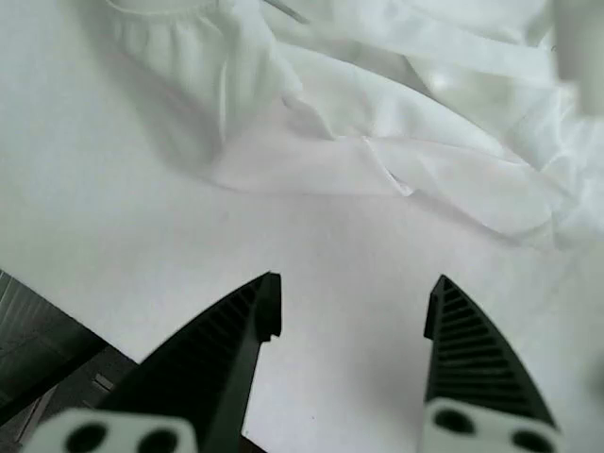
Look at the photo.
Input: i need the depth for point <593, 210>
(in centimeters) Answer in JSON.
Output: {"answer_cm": 20.5}
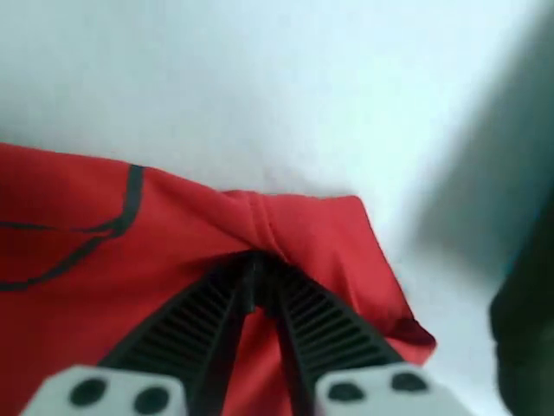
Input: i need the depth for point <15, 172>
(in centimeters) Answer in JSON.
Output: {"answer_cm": 10.4}
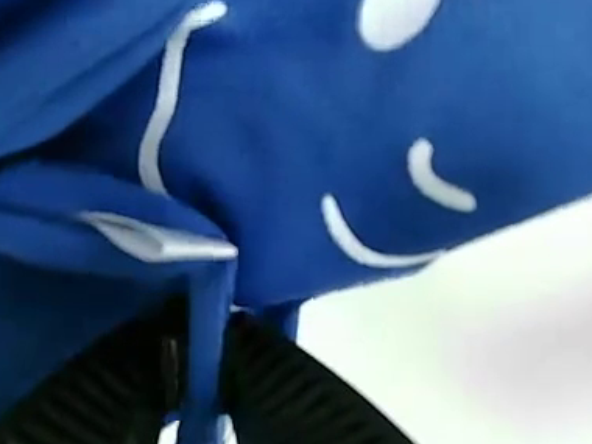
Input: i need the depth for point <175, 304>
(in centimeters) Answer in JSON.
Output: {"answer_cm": 13.0}
